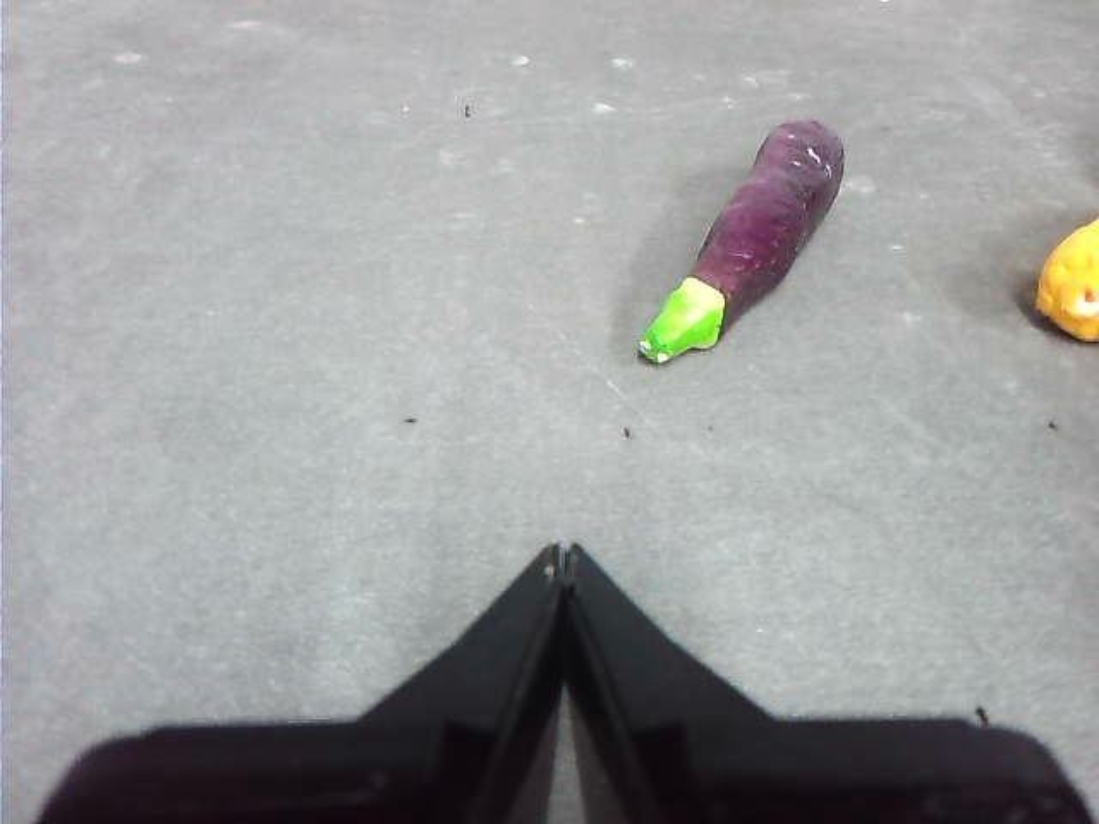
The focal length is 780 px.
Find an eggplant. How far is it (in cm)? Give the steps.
Position in the image: (749, 234)
Endpoints: (712, 229), (786, 275)
Size in the image = √((786 − 712)² + (275 − 229)²) = 87 px
Real size ≈ 3.6 cm
Depth = focal length × real size / size in the image = 780 × 3.6 / 87 = 32.3 cm
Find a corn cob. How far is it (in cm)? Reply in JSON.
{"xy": [1072, 282], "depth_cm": 29.4}
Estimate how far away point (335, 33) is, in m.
0.527
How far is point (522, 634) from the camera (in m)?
0.098
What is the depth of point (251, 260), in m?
0.328
